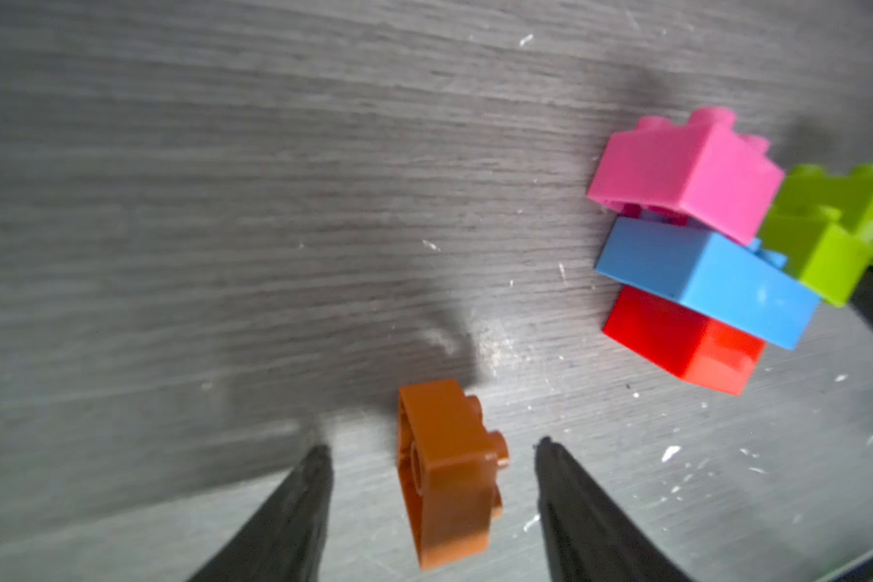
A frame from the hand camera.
My fingers reach the pink brick located at (695, 170) once I move six centimetres to the right, eight centimetres up and two centimetres forward.
The end effector reaches the blue brick located at (682, 263) with its fingertips after moving seven centimetres to the right, five centimetres up and two centimetres forward.
The distance between the lens and the orange plastic brick located at (449, 455) is eight centimetres.
Depth aside, aligning with the orange plastic brick located at (449, 455) needs a move of zero centimetres to the right and two centimetres up.
